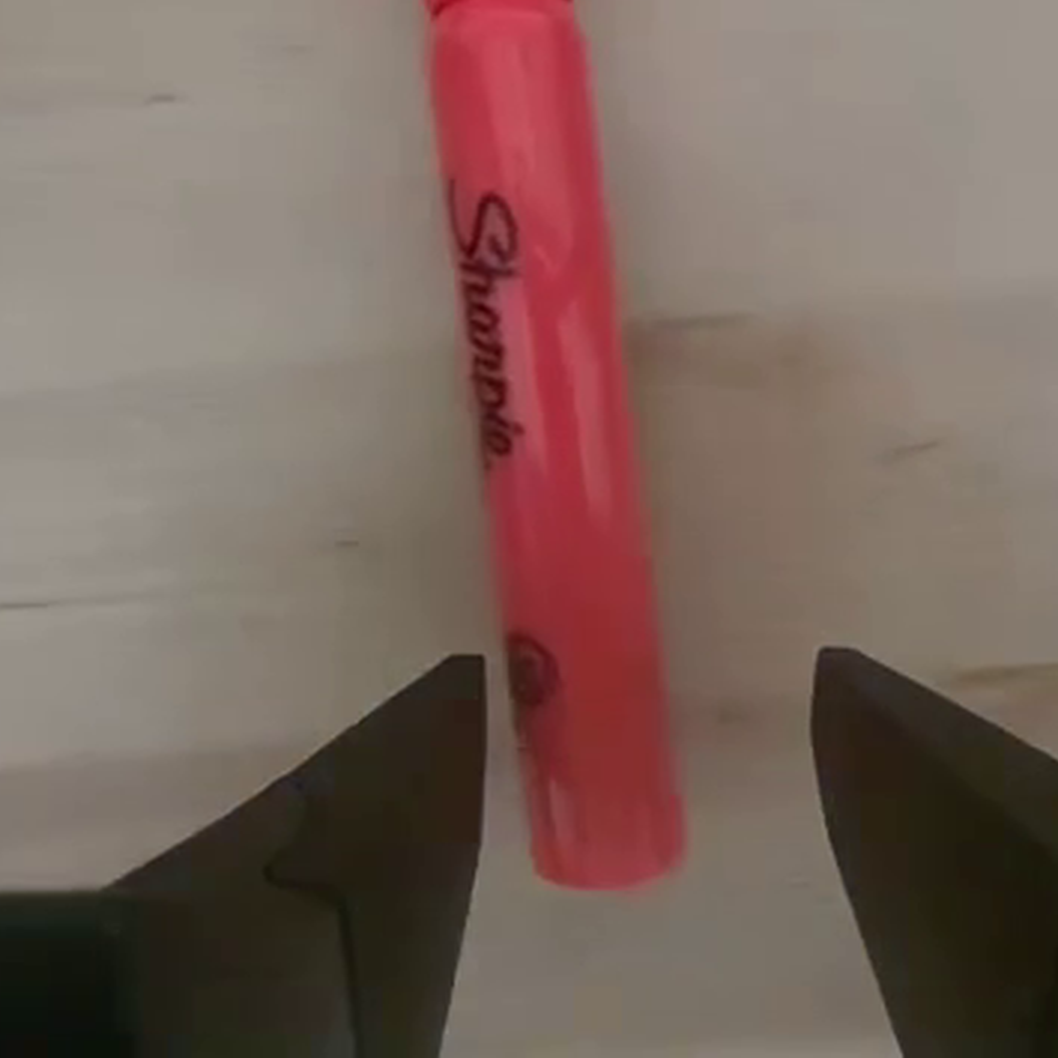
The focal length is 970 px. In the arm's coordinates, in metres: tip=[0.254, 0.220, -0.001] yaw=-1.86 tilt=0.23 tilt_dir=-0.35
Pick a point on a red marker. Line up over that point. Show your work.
Red marker: pixel (509, 52)
Going straight down, the gripper lands at: (659, 690)
Gap right in the image: about -0.015 m
Gap up in the image: about 0.065 m
Image right, in the arm's axes = (cos(yaw), sin(yaw)) = (cos(-1.86), sin(-1.86)) = (-0.285, -0.958)
Image up, in the arm's axes = (-sin(yaw), cos(yaw)) = (0.958, -0.285)
Move = gap right * image right + gap up * image up = -0.015 * (-0.285, -0.958) + 0.065 * (0.958, -0.285) = (0.067, -0.004) m
New position = tip + move = (0.254, 0.220) + (0.067, -0.004) = (0.321, 0.216) m
Distance to move = sqrt(0.067^2 + (-0.004)^2) = 0.067 m
Already lined up (within 0.02 m)? 0.067 >= 0.02, so no
